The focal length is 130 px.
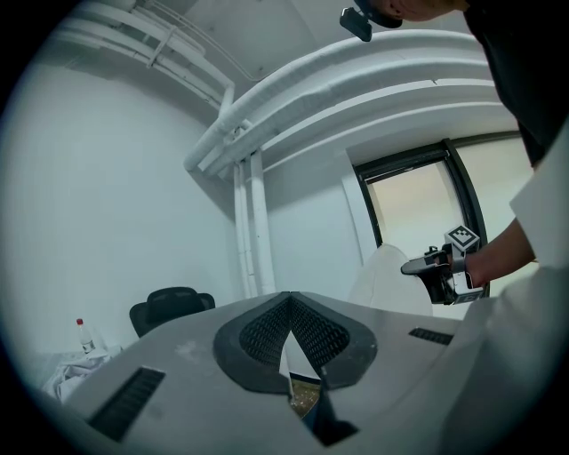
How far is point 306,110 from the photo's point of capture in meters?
0.62

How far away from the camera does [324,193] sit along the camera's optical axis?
2.769 ft

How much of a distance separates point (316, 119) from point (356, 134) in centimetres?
29.3

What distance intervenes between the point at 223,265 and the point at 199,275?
0.22 meters

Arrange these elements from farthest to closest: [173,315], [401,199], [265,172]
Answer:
[265,172] → [401,199] → [173,315]

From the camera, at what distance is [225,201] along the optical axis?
3.934 ft

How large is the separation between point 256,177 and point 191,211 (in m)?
0.56

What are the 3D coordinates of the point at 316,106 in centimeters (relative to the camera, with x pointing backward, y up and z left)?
(-59.7, 69.3, -18.1)

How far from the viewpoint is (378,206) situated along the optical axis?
91.7 centimetres

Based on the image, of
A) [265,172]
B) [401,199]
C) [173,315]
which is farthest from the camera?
[265,172]

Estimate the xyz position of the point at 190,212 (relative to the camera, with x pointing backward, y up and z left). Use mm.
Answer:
(-882, 110, 703)

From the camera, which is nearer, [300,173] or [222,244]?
[300,173]

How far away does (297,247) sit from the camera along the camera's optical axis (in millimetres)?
913

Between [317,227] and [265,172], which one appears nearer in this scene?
[317,227]

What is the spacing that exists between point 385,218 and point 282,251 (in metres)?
0.83

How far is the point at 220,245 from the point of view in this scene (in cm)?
104.8

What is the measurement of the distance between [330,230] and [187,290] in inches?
36.73

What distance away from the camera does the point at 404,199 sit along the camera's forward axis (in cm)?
81.1

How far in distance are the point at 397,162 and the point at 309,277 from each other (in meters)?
1.11

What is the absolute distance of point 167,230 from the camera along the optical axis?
2.341 ft

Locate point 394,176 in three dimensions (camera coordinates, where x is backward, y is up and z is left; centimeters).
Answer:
(-84.5, 40.5, -87.0)

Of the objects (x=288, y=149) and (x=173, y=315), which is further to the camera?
(x=288, y=149)

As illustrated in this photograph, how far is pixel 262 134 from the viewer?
757 mm
